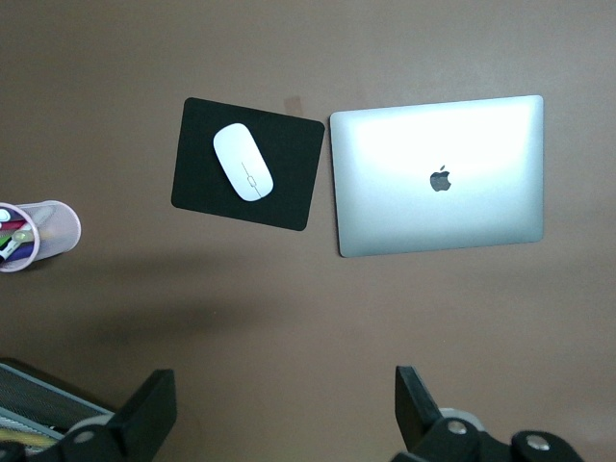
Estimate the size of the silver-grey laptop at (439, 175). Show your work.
True size ≈ 30.1 cm
Endpoints: (335, 185), (542, 167)
Apparent size = √((542 − 335)² + (185 − 167)²) = 208 px
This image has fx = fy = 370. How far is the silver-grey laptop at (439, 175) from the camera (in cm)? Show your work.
Distance from the camera = focal length × true size ÷ apparent size = 370 × 30.1 ÷ 208 = 53.5 cm
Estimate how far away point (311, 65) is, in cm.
52.5
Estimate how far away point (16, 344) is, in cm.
59.5
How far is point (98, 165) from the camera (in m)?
0.55
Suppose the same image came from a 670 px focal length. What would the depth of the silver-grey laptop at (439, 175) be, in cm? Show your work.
Distance from the camera = focal length × true size ÷ apparent size = 670 × 30.1 ÷ 208 = 97.0 cm
